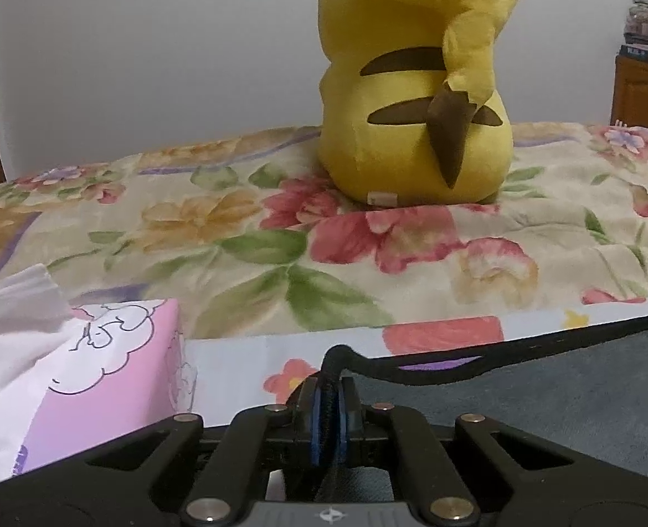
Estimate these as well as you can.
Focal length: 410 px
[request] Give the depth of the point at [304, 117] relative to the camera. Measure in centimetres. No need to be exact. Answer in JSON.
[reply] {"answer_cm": 136}
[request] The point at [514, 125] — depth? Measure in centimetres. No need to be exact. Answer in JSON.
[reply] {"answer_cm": 71}
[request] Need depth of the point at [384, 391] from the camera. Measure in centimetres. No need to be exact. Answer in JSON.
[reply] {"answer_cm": 18}
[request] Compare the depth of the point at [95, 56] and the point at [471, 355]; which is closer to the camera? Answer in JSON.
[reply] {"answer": "point at [471, 355]"}
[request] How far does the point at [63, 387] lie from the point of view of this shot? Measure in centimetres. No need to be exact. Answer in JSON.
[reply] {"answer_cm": 13}
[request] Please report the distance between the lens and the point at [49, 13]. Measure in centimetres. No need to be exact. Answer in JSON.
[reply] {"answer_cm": 101}
